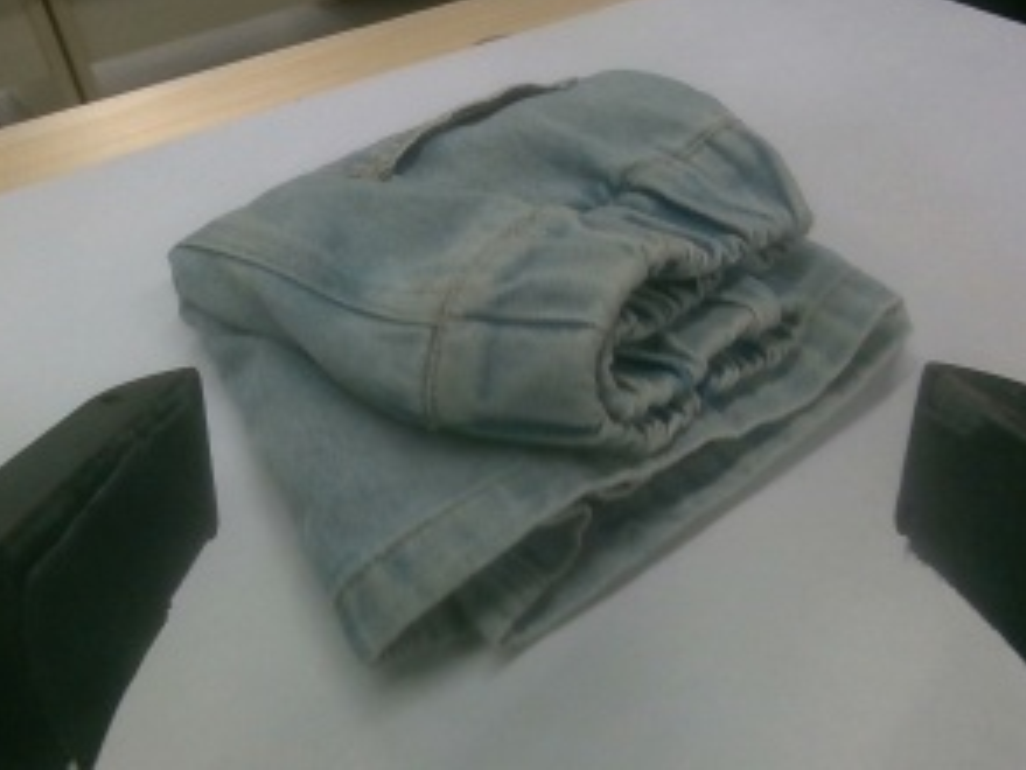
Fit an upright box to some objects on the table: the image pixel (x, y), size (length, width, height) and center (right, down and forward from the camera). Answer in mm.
- folded blue denim shorts: [491, 358]; [179, 147, 66]; [7, -28, 223] mm

